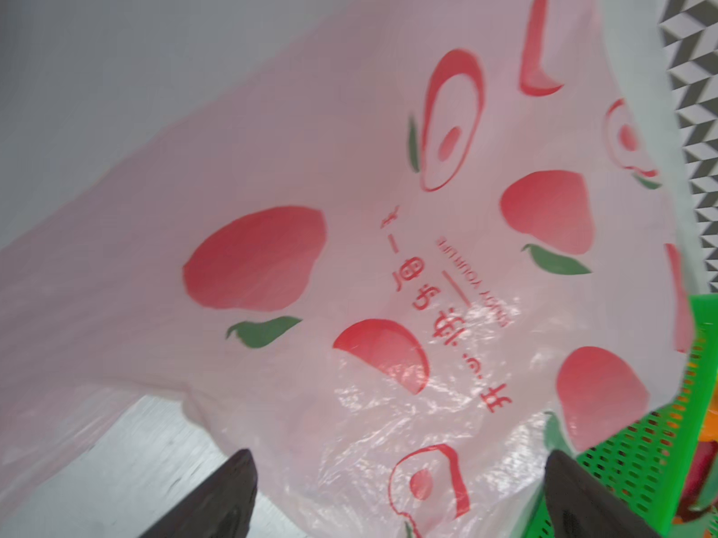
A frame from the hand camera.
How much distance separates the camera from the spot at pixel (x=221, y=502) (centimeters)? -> 7.5
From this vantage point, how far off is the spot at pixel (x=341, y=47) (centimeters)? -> 17.9
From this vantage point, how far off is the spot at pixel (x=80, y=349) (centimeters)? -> 13.7
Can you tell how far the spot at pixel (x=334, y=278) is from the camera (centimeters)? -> 17.0
